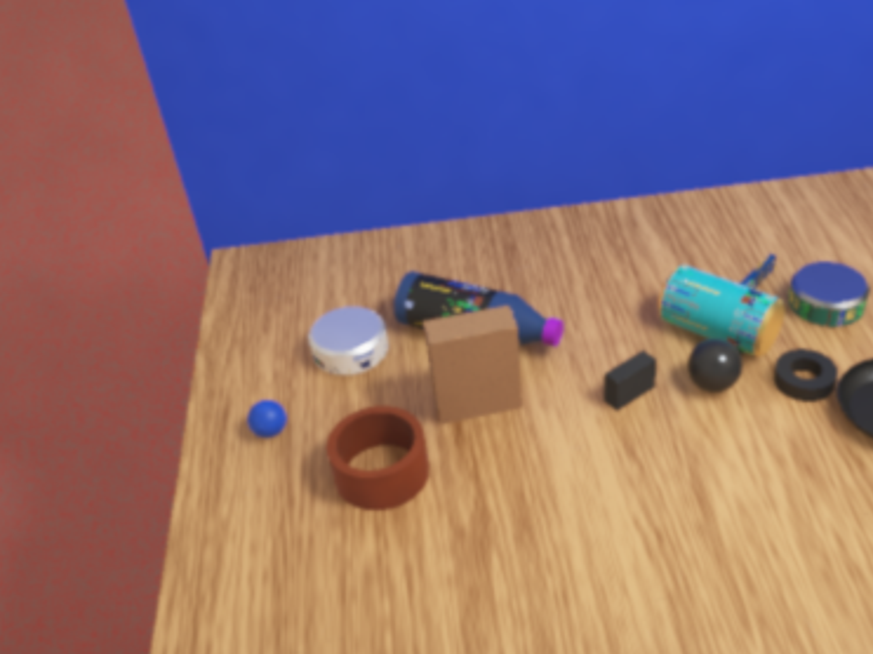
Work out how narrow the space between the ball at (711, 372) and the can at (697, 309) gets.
1.8 centimeters
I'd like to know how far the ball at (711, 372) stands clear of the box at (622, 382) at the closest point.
3.2 centimeters
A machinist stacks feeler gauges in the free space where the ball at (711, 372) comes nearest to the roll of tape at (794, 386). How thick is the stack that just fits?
3.6 centimeters
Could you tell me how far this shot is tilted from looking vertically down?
51 deg
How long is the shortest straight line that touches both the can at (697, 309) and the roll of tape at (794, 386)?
1.9 centimeters
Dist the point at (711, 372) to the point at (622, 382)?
9.1 centimeters
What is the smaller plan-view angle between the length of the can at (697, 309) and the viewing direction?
46 deg
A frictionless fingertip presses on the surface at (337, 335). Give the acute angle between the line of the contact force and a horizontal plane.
90 deg
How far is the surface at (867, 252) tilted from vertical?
90 deg
